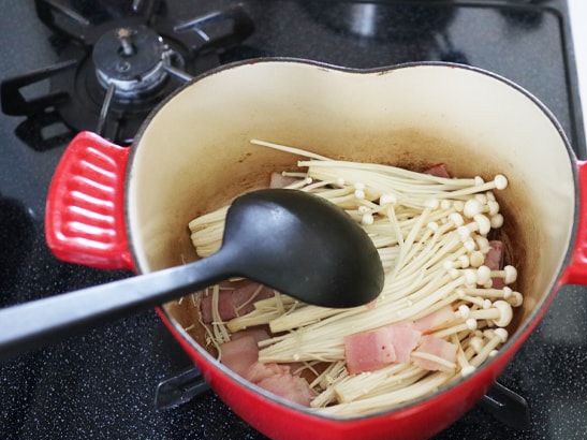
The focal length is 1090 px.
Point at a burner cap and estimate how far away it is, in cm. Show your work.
Location: (130, 61)
Edge pixels: (98, 40), (163, 82)
Size in pixels = √((163 − 98)² + (82 − 40)²) = 77 px
Actual size ≈ 4.6 cm
Depth = focal length × actual size ÷ size in pixels = 1090 × 4.6 ÷ 77 = 65.1 cm
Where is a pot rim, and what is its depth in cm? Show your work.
Location: (449, 385)
Edge pixels: (127, 215), (571, 257)
Size in pixels = √((571 − 127)² + (257 − 215)²) = 446 px
Actual size ≈ 19.1 cm
Depth = focal length × actual size ÷ size in pixels = 1090 × 19.1 ÷ 446 = 46.7 cm
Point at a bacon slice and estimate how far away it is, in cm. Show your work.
Location: (264, 371)
Edge pixels: (228, 341), (309, 401)
Size in pixels = √((309 − 228)² + (401 − 341)²) = 101 px
Actual size ≈ 5.1 cm
Depth = focal length × actual size ÷ size in pixels = 1090 × 5.1 ÷ 101 = 55.0 cm
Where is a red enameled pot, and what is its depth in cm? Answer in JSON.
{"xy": [351, 128], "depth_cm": 58.4}
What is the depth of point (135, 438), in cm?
56.4
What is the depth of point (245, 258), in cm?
50.0
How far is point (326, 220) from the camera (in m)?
0.530
